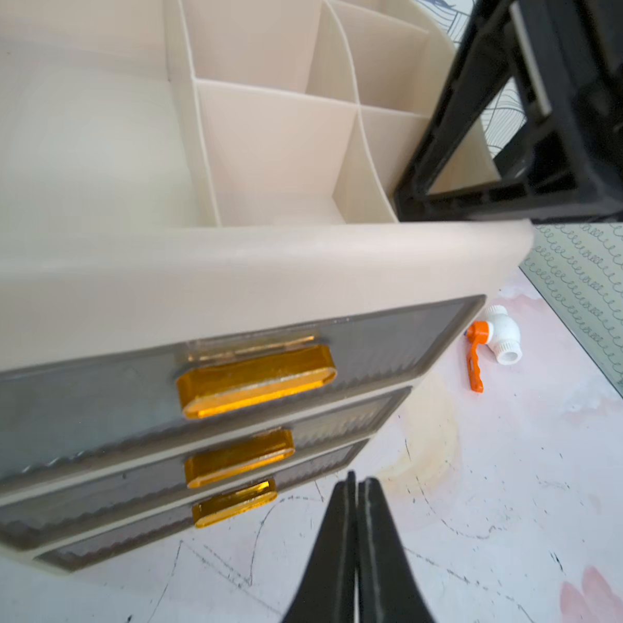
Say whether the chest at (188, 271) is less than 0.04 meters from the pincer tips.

no

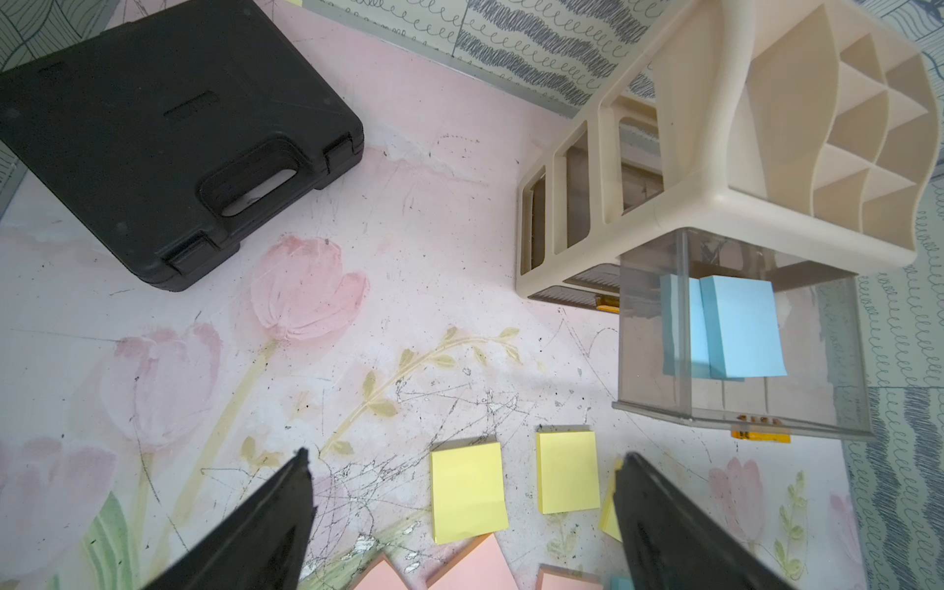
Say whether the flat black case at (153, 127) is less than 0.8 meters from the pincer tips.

yes

